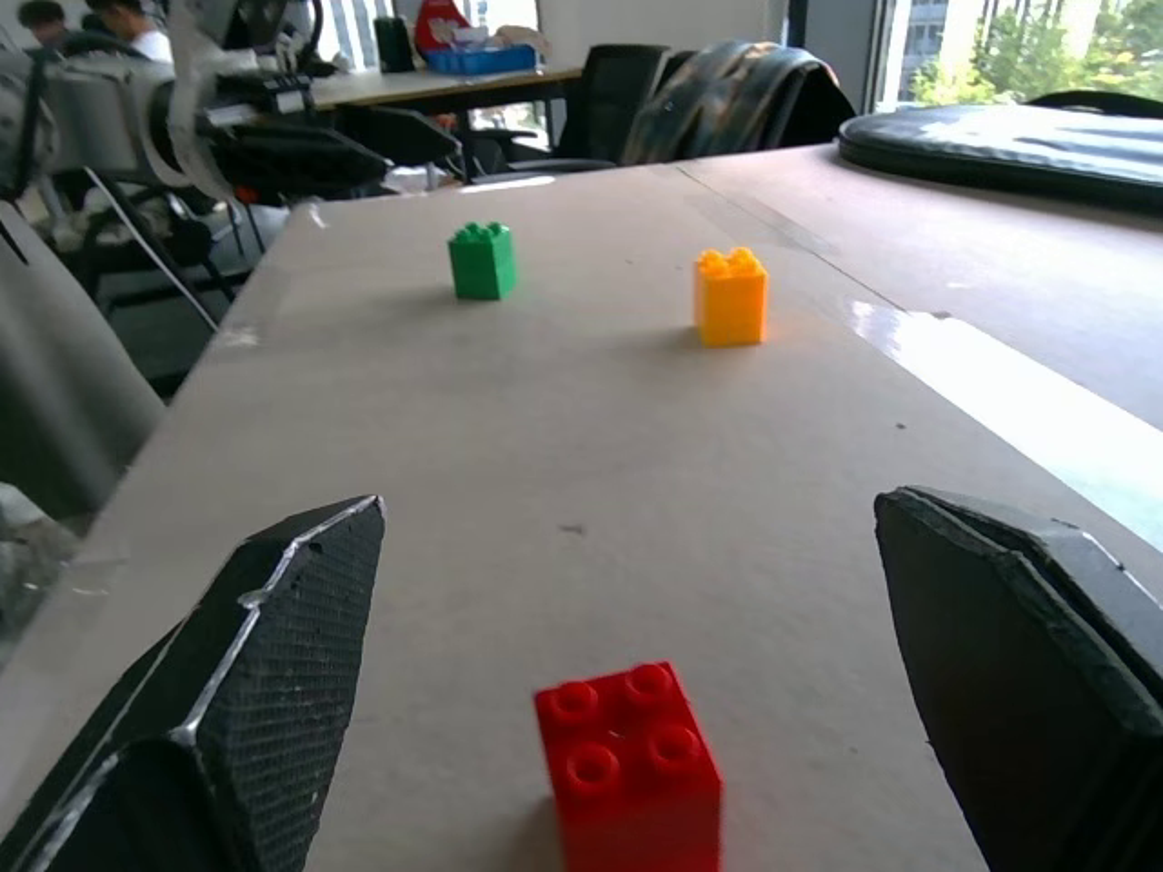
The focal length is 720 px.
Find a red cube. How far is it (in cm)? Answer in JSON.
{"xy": [629, 763], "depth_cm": 13.3}
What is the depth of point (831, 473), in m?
0.260
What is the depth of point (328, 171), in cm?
36.8
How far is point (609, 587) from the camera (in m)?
0.222
